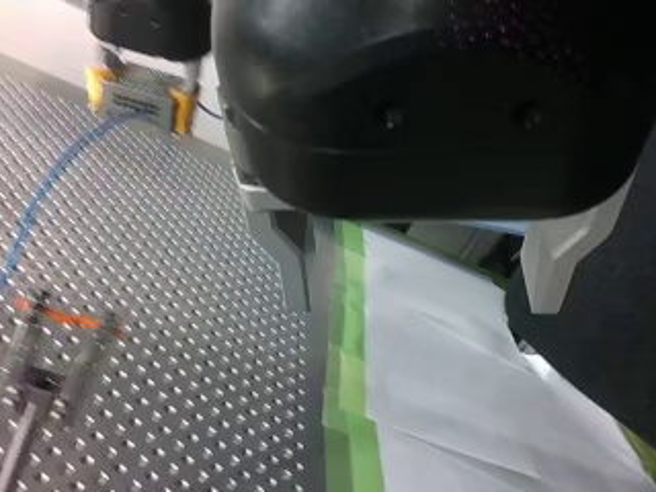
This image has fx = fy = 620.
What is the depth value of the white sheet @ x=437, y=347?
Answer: 721mm
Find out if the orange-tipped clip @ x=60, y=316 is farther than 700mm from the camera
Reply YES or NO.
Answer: NO
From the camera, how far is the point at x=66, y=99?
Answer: 796mm
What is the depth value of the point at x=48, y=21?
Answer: 1176mm
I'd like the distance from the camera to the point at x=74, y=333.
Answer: 476mm
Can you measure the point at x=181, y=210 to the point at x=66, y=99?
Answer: 233mm
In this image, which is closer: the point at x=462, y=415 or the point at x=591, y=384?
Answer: the point at x=462, y=415
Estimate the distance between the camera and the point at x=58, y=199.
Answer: 609mm
